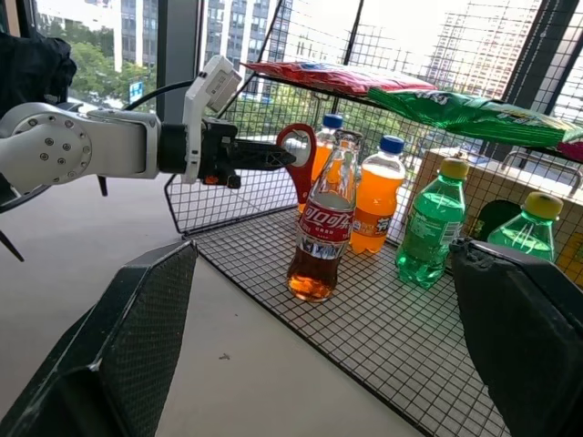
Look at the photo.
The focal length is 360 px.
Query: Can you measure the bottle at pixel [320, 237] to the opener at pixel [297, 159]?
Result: about 4.0 in
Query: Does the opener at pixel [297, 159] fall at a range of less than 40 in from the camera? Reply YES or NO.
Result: YES
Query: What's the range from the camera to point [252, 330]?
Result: about 12.8 in
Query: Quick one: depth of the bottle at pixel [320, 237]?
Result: about 13.5 in
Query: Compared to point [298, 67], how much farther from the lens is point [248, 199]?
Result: about 8.3 in
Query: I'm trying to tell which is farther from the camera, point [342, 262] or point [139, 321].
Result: point [342, 262]
